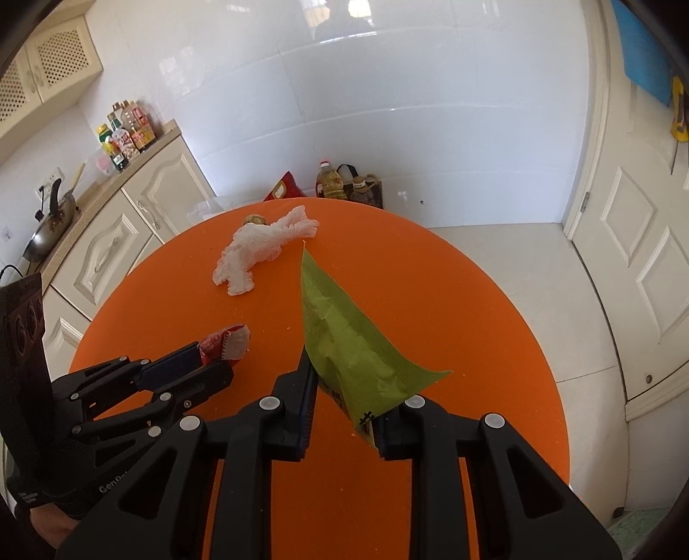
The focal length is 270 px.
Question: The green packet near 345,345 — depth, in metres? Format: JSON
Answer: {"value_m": 0.087}

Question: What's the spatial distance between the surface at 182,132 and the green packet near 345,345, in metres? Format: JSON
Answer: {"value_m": 1.175}

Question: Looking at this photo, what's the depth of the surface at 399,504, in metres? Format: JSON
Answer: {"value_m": 0.095}

